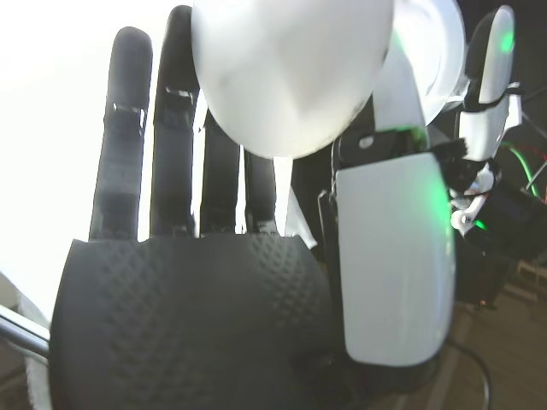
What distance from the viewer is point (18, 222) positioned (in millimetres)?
331

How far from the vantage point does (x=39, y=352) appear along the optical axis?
0.305m

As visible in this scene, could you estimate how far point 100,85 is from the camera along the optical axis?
32.8 cm

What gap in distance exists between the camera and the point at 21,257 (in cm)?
34.8

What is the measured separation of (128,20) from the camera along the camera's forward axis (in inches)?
12.52
